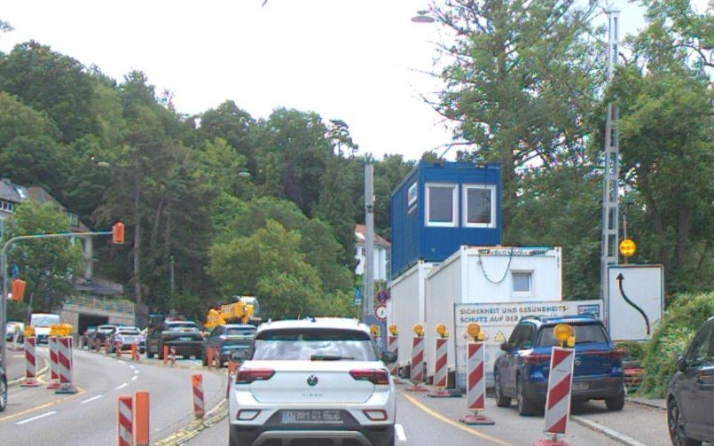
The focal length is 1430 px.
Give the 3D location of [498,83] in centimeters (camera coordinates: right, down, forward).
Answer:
(426, -402, 4344)

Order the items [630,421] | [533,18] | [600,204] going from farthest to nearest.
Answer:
[533,18] > [600,204] > [630,421]

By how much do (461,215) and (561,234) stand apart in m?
3.04

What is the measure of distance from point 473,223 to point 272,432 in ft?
92.0

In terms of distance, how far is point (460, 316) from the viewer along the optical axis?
3183 cm

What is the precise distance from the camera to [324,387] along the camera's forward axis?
14.3 metres

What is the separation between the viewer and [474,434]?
19.9m

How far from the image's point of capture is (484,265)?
34015mm

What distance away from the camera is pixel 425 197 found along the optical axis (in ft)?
137

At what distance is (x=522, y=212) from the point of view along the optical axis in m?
47.3

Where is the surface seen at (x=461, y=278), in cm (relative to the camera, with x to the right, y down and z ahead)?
(252, 126, 3430)

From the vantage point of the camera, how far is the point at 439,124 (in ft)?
177

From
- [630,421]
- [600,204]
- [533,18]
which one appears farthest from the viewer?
[533,18]

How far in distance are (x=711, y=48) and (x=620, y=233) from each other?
20.3 ft

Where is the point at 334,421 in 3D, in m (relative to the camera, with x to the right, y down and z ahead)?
(-0.23, 1.89, 14.29)

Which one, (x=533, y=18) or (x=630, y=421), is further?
(x=533, y=18)

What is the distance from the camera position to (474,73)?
1713 inches

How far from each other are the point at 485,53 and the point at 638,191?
11651mm

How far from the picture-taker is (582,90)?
3895 centimetres

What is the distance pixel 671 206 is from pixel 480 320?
10.5m

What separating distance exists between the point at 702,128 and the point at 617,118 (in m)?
2.50
